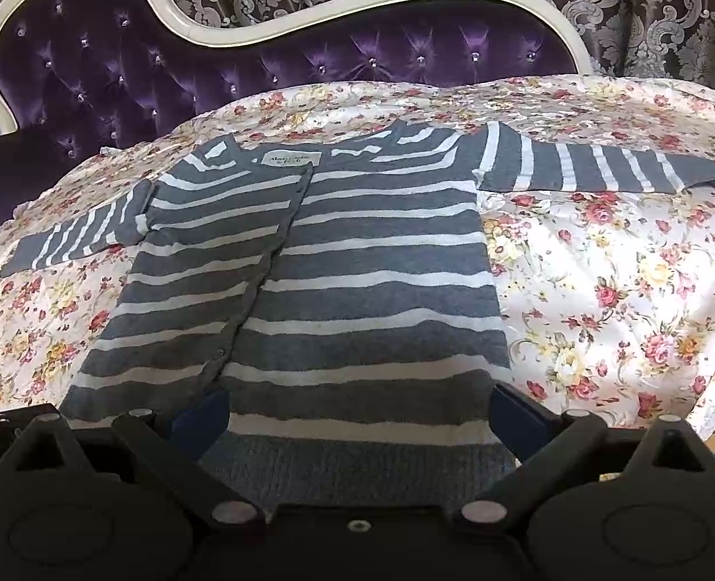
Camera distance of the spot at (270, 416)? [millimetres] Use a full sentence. From the viewpoint of this photo, the spot at (270, 416) is 218 millimetres away.
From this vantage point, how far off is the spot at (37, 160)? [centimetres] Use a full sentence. Measured from the camera, the spot at (37, 160) is 66.3 centimetres away.
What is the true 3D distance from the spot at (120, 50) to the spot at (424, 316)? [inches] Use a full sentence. The distance of the spot at (120, 50) from the spot at (424, 316) is about 33.5 inches.
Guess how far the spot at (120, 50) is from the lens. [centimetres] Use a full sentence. In camera coordinates, the spot at (120, 50) has a depth of 67.7 centimetres.
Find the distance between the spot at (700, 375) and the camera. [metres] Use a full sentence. The spot at (700, 375) is at a depth of 0.240 metres.
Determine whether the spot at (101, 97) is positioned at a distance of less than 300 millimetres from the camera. no
